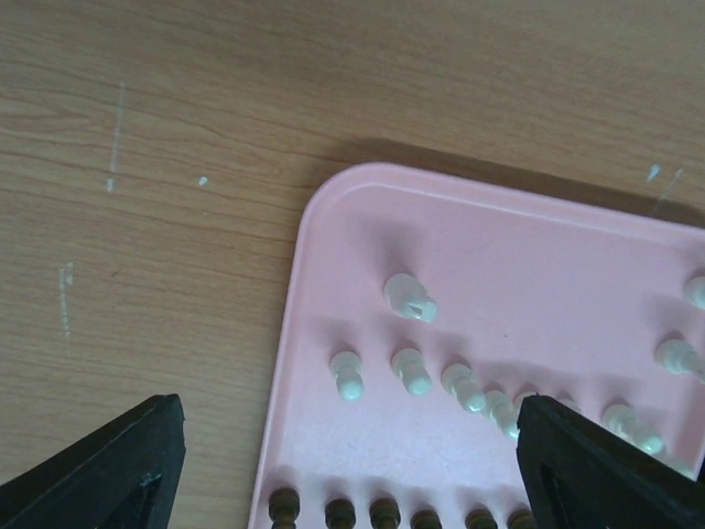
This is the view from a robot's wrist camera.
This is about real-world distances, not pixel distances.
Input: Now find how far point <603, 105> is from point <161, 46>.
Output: Around 0.200 m, point to point.
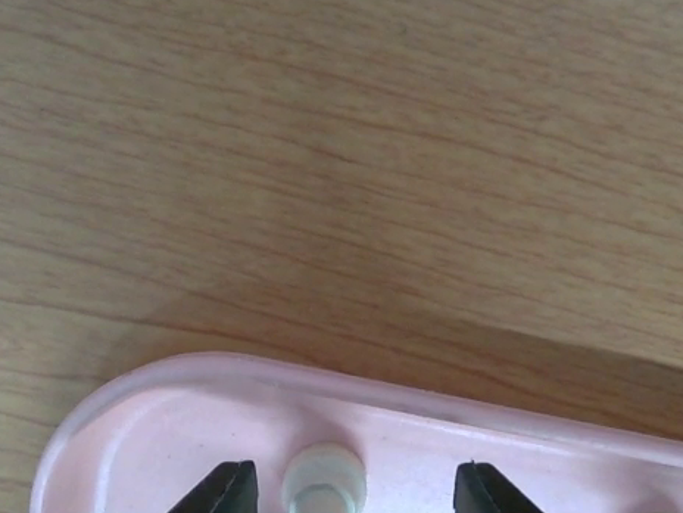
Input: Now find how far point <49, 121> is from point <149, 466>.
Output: Around 0.068 m, point to point.
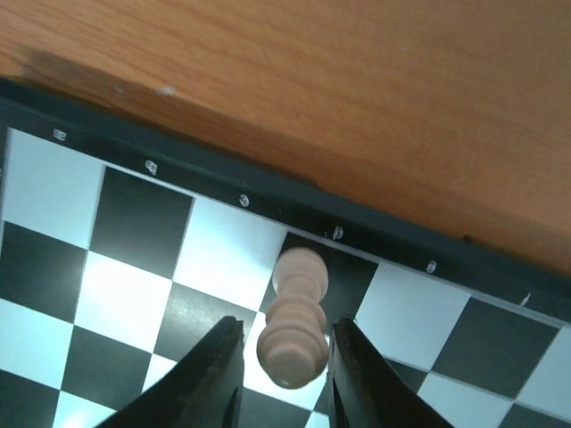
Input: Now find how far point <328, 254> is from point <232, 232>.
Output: Around 0.032 m, point to point.
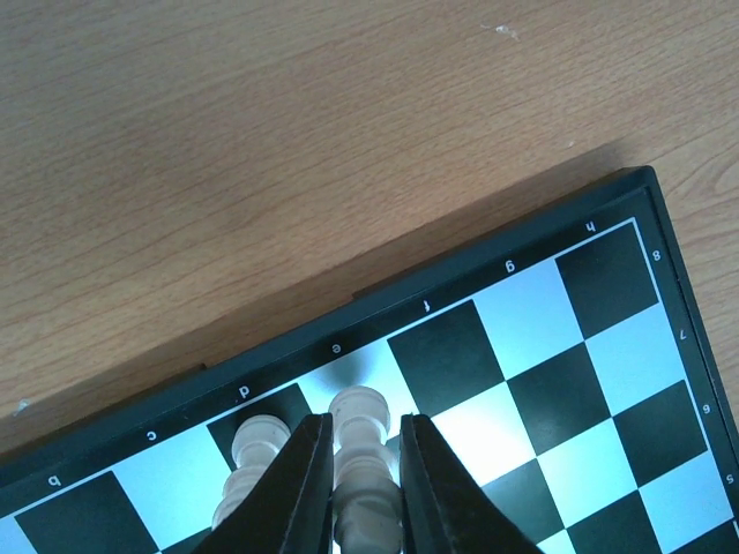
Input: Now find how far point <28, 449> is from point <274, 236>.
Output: Around 0.109 m, point to point.
